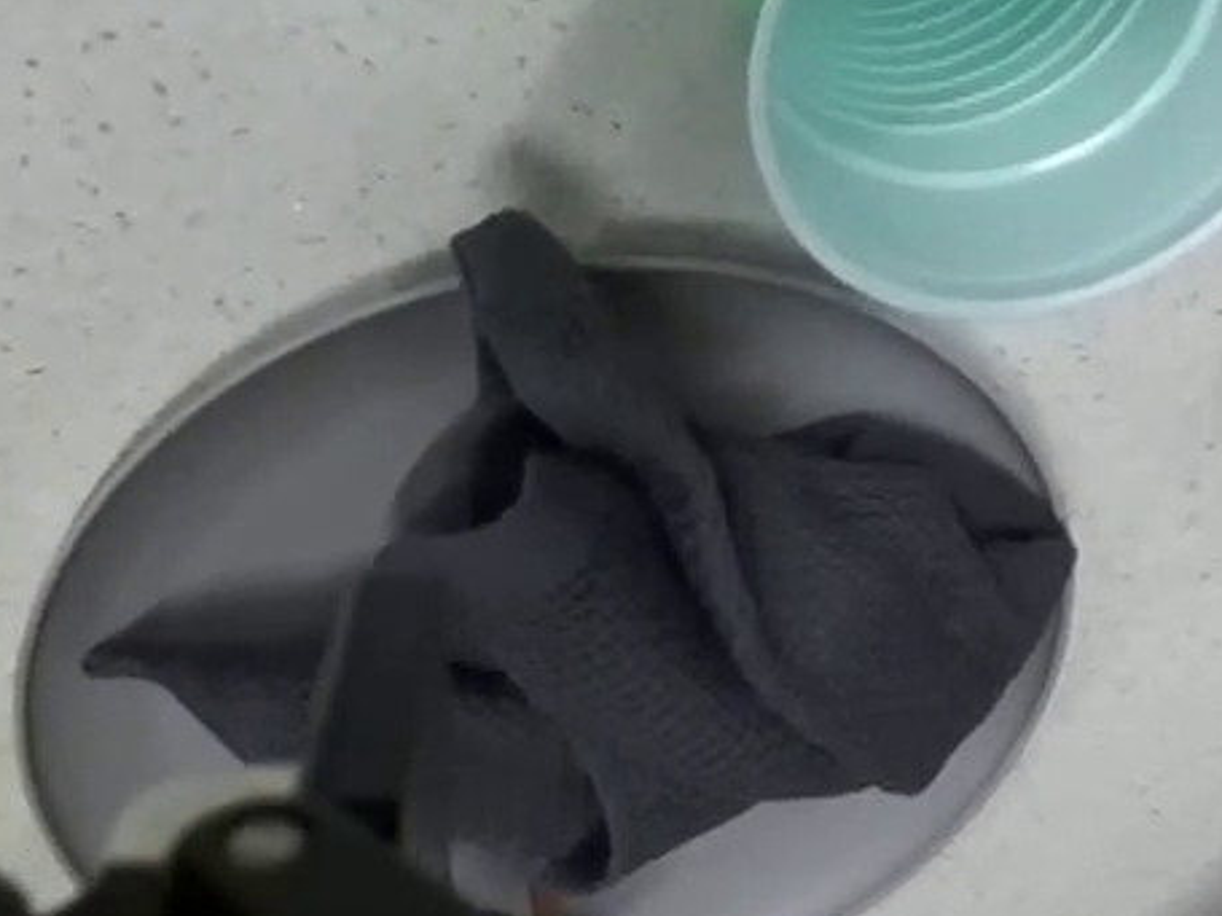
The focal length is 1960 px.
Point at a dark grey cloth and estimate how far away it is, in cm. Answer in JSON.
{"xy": [750, 611], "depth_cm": 40.4}
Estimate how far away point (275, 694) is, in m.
0.449
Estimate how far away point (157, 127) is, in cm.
39.2
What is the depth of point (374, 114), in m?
0.399
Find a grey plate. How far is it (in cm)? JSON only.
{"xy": [248, 503], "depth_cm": 44.9}
